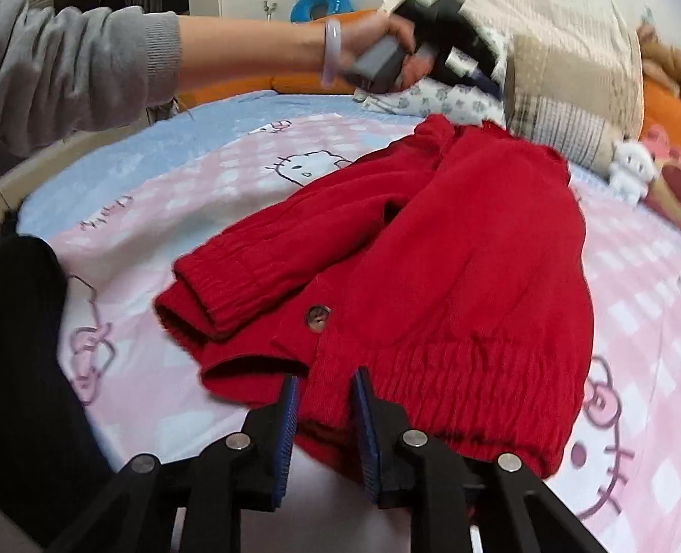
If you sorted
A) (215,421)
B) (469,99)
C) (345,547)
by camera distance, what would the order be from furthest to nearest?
1. (469,99)
2. (215,421)
3. (345,547)

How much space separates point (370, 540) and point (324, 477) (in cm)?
3.8

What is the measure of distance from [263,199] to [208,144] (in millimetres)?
350

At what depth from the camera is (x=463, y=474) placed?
0.058 meters

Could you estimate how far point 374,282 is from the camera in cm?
15.7

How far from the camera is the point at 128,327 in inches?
7.77

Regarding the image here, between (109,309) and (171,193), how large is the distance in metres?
0.237

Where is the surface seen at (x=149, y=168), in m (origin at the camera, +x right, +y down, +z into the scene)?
(-0.366, -0.219, 0.502)

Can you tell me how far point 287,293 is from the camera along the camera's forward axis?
0.169 m

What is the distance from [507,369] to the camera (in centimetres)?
11.6

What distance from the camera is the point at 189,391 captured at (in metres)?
0.158

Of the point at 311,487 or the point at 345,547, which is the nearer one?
the point at 345,547

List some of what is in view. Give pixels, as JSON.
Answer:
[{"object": "black garment", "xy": [15, 370]}, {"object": "red knit cardigan", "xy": [453, 278]}]

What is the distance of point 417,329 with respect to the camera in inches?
5.73

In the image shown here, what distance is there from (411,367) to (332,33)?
0.279 metres

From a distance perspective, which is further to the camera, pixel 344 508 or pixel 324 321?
pixel 324 321

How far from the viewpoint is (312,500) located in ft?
0.375

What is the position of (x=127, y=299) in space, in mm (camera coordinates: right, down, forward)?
(-181, 16, 222)
